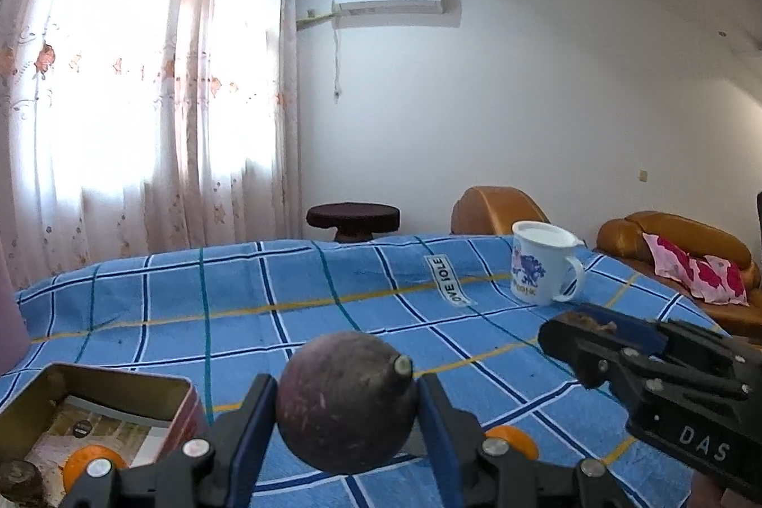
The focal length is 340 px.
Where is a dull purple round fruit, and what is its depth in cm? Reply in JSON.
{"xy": [348, 398], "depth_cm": 9.6}
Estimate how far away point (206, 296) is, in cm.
38.5
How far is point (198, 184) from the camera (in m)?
1.426
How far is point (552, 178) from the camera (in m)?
2.125
